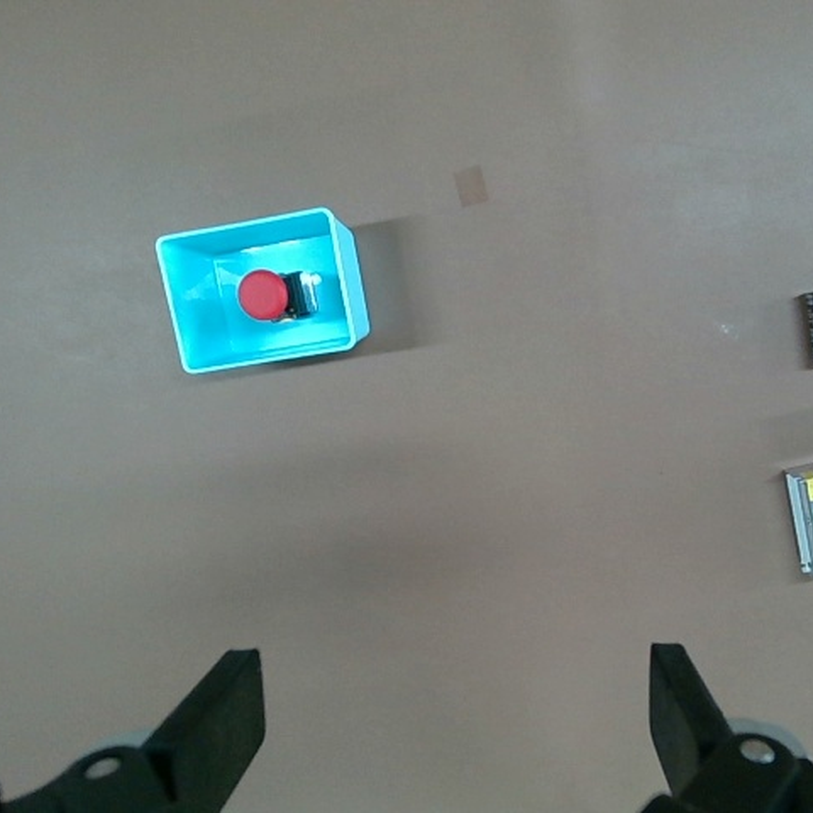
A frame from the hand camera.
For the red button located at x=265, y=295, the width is 3.7 centimetres.
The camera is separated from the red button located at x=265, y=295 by 50.2 centimetres.
